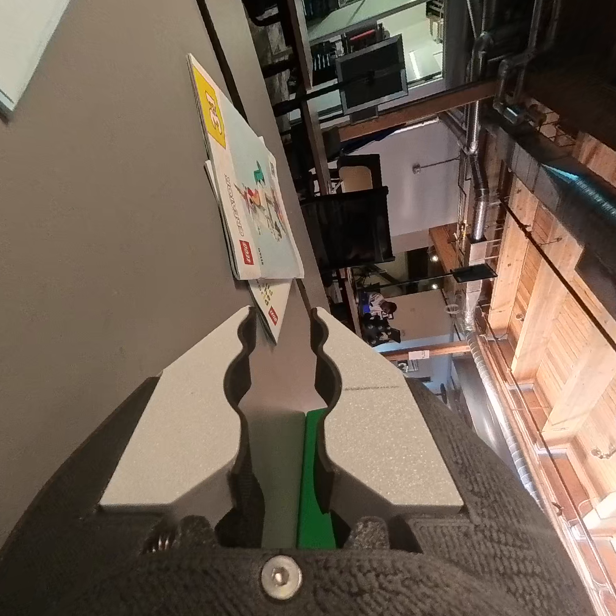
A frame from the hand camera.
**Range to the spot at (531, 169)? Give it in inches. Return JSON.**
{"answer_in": 149.5}

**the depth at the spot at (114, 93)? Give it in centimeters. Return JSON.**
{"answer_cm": 12.7}

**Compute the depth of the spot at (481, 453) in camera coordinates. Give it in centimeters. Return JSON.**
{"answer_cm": 7.3}

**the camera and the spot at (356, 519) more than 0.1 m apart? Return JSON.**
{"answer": false}

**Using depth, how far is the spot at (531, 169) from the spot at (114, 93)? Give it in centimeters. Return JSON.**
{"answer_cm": 451.9}

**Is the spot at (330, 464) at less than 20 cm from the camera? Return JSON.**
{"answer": true}

